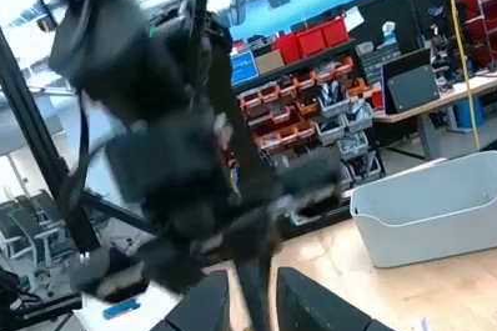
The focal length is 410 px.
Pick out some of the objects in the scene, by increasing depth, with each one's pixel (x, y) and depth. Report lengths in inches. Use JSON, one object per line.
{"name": "black monitor", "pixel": [403, 64], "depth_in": 81.8}
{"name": "red plastic bin", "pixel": [335, 33], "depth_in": 84.1}
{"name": "red plastic bin", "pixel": [311, 41], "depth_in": 85.4}
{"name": "red plastic bin", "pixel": [287, 45], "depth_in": 86.5}
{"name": "black office chair", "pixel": [40, 237], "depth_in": 157.4}

